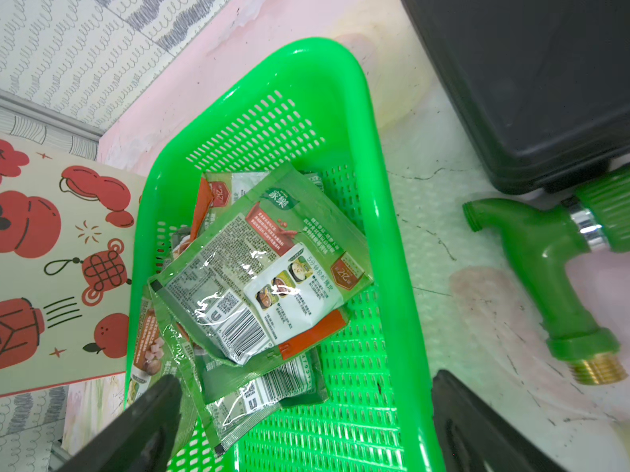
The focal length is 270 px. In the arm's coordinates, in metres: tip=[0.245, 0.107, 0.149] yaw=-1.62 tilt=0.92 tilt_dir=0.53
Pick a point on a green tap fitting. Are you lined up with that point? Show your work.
Green tap fitting: at (585, 224)
Spot straight below the gripper: (409, 347)
Error right in the picture ≈ 0.102 m
Error up in the picture ≈ 0.065 m
Picture right, in the arm's axes = (cos(yaw), sin(yaw)) = (cos(-1.62), sin(-1.62)) = (-0.049, -0.999)
Picture up, in the arm's axes = (-sin(yaw), cos(yaw)) = (0.999, -0.049)
Move = error right * picture right + error up * picture up = 0.102 * (-0.049, -0.999) + 0.065 * (0.999, -0.049) = (0.060, -0.105) m
Goal = tip + move = (0.245, 0.107) + (0.060, -0.105) = (0.305, 0.002) m
Distance to move = sqrt(0.060^2 + (-0.105)^2) = 0.121 m
Lined up (within 0.02 m)? 0.121 >= 0.02, so no
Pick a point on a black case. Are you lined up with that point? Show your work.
Black case: at (564, 78)
Spot straight below the gripper: (409, 347)
Error right in the picture ≈ 0.100 m
Error up in the picture ≈ 0.122 m
Picture right, in the arm's axes = (cos(yaw), sin(yaw)) = (cos(-1.62), sin(-1.62)) = (-0.049, -0.999)
Picture up, in the arm's axes = (-sin(yaw), cos(yaw)) = (0.999, -0.049)
Move = error right * picture right + error up * picture up = 0.100 * (-0.049, -0.999) + 0.122 * (0.999, -0.049) = (0.117, -0.106) m
Goal = tip + move = (0.245, 0.107) + (0.117, -0.106) = (0.362, 0.001) m
Distance to move = sqrt(0.117^2 + (-0.106)^2) = 0.158 m
Lined up (within 0.02 m)? 0.158 >= 0.02, so no
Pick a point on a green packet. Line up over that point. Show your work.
Green packet: at (254, 287)
Spot straight below the gripper: (409, 347)
Error right in the picture ≈ -0.103 m
Error up in the picture ≈ 0.042 m
Picture right, in the arm's axes = (cos(yaw), sin(yaw)) = (cos(-1.62), sin(-1.62)) = (-0.049, -0.999)
Picture up, in the arm's axes = (-sin(yaw), cos(yaw)) = (0.999, -0.049)
Move = error right * picture right + error up * picture up = -0.103 * (-0.049, -0.999) + 0.042 * (0.999, -0.049) = (0.047, 0.101) m
Goal = tip + move = (0.245, 0.107) + (0.047, 0.101) = (0.292, 0.208) m
Distance to move = sqrt(0.047^2 + 0.101^2) = 0.111 m
Already lined up (within 0.02 m)? 0.111 >= 0.02, so no
